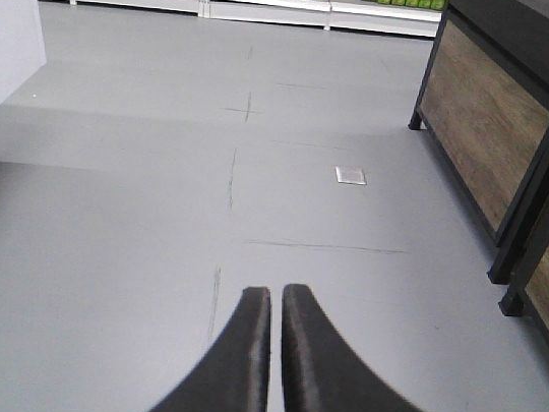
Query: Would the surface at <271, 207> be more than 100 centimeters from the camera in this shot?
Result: yes
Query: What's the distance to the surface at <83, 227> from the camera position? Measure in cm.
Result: approx. 159.6 centimeters
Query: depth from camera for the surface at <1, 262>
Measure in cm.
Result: approx. 143.1 centimeters
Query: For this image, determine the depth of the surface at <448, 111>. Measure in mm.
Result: approx. 2012 millimeters
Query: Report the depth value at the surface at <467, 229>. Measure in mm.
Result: approx. 1793 millimeters
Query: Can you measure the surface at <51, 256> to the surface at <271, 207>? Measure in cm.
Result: approx. 72.8 centimeters
